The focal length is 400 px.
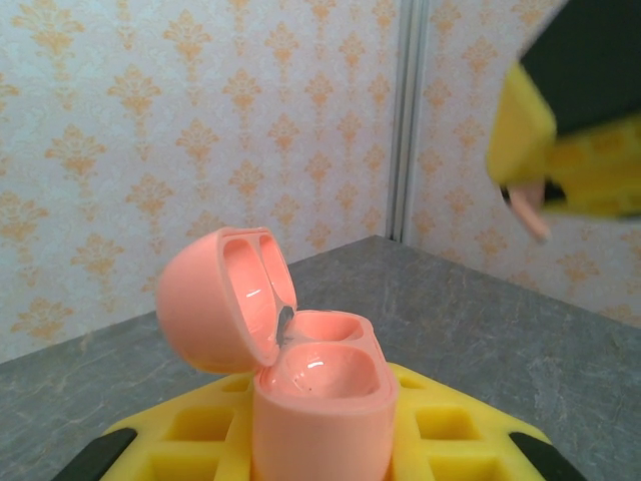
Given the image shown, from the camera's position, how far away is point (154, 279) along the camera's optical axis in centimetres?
53.3

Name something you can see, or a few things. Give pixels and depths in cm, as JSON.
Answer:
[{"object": "open charging case", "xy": [319, 401], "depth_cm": 5.3}]

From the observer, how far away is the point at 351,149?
2.341 feet

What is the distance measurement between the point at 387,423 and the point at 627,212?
0.477 feet

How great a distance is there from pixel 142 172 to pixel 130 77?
0.359 feet

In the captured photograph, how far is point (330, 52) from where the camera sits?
622 millimetres

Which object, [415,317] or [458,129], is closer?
[415,317]

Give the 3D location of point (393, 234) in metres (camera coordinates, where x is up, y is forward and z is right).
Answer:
(0.014, 0.840, 0.165)

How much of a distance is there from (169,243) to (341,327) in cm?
48.0

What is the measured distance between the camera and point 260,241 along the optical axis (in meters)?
0.093

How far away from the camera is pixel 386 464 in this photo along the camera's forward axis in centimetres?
5.6

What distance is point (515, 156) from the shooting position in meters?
0.133

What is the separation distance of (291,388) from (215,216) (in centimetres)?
52.8

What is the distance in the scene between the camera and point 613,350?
467 millimetres

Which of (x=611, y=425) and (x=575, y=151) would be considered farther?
(x=611, y=425)

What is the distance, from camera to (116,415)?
0.369 metres

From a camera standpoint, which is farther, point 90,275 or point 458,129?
point 458,129

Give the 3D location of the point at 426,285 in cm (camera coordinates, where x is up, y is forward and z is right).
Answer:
(-6.8, 61.8, 17.3)
